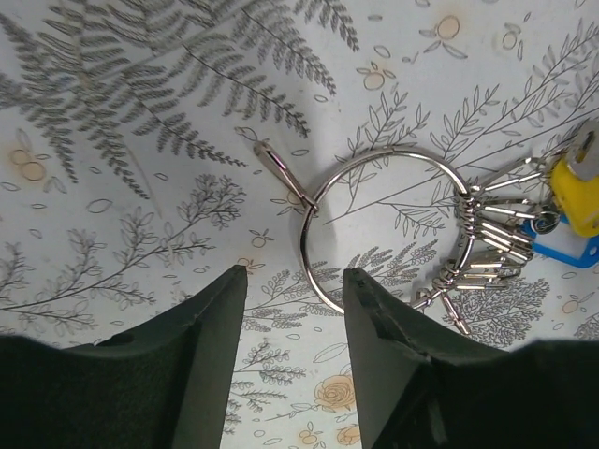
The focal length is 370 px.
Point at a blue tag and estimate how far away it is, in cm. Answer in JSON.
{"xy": [562, 245], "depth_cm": 18.5}
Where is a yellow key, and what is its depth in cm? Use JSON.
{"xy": [575, 180], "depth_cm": 16.5}
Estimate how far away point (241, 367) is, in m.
0.19
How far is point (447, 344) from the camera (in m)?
0.07
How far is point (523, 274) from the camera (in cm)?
19.0
